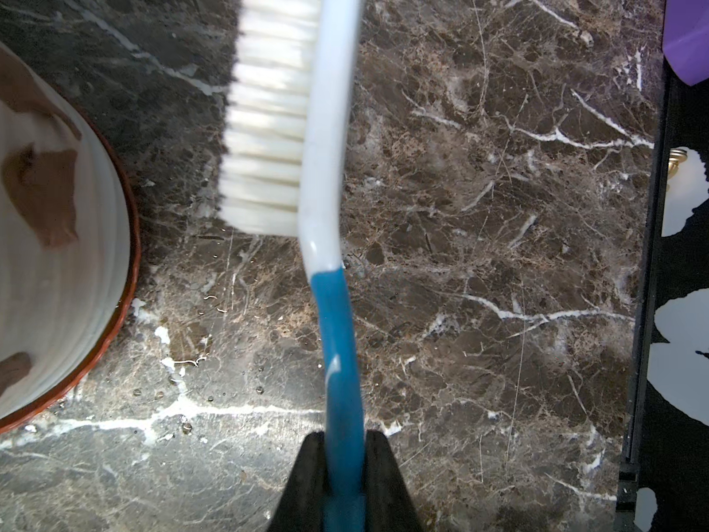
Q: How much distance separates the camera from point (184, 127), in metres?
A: Roughly 0.211 metres from the viewpoint.
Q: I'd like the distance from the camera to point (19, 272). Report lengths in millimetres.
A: It's roughly 88 millimetres from the lens.
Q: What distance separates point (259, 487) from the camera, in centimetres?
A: Close to 21.4 centimetres.
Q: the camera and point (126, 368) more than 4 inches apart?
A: Yes.
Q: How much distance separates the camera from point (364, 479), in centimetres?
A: Somewhere near 7.4 centimetres.
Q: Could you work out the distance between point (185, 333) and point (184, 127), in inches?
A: Somewhere around 5.4 inches.
